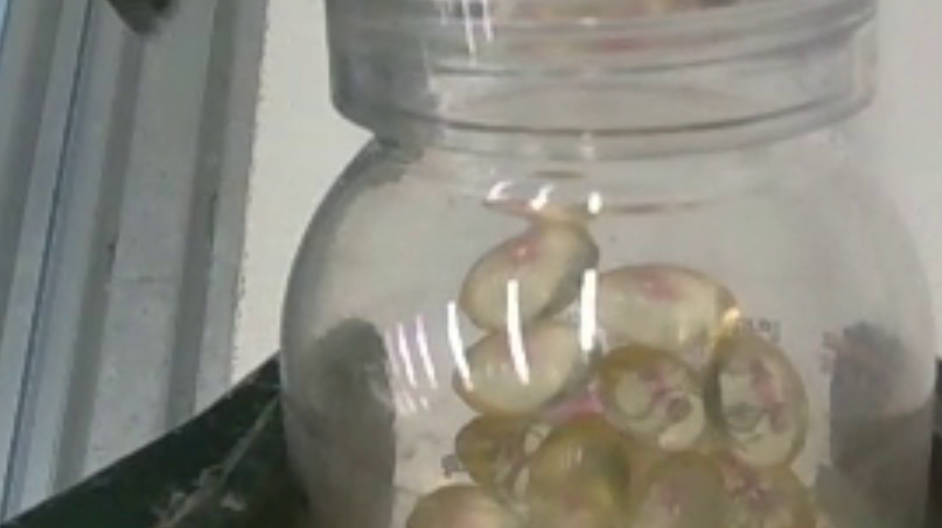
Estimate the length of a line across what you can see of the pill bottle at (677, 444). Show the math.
Real size ≈ 5.0 cm
Opposite edges: (292, 444), (929, 444)
Size in pixels = 929 - 292 = 637 px
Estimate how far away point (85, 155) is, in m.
0.419
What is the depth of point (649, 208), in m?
0.086
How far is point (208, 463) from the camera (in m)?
0.100
